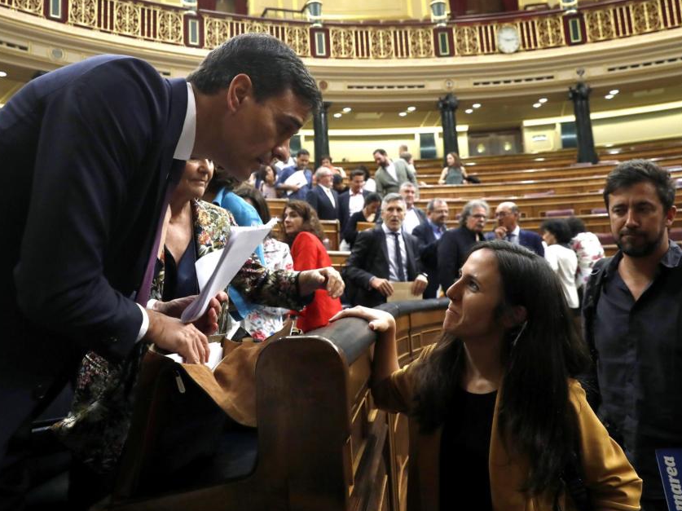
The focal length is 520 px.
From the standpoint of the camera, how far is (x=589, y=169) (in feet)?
29.9

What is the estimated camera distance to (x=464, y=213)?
3641 millimetres

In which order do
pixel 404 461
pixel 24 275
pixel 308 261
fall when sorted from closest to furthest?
pixel 24 275, pixel 404 461, pixel 308 261

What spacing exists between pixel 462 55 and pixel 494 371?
38.0 ft

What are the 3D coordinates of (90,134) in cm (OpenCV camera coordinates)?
(-33, -16, 68)

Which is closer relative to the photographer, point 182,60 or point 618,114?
point 182,60

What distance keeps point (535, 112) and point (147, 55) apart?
951cm

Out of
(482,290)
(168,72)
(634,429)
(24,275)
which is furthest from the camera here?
(168,72)

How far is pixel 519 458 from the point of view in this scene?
103 centimetres

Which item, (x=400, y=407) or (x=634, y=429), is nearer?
(x=400, y=407)

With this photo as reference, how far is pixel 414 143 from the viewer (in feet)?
48.4

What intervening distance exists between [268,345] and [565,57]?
40.5 feet

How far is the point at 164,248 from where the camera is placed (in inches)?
49.5

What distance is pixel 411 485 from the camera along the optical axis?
1.16 metres

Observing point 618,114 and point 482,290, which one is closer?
point 482,290

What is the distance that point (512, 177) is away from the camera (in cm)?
954

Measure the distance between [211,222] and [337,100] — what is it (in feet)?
34.7

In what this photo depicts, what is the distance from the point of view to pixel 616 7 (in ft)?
35.5

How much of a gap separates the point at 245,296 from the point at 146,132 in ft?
2.49

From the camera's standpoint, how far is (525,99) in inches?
471

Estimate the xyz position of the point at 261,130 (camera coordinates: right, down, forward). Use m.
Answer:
(-0.15, -0.23, 0.97)

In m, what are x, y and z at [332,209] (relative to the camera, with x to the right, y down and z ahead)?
(-0.09, -0.50, 5.64)

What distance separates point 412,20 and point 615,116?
21.2 ft
